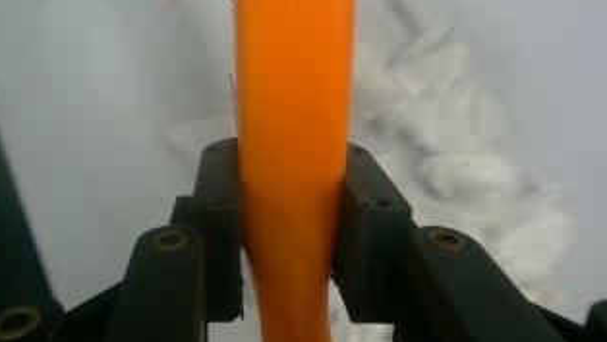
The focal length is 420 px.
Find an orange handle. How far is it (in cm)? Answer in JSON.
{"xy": [296, 113], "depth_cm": 8.0}
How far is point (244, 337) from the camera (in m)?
0.194
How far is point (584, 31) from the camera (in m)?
0.214
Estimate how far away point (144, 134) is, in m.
0.222
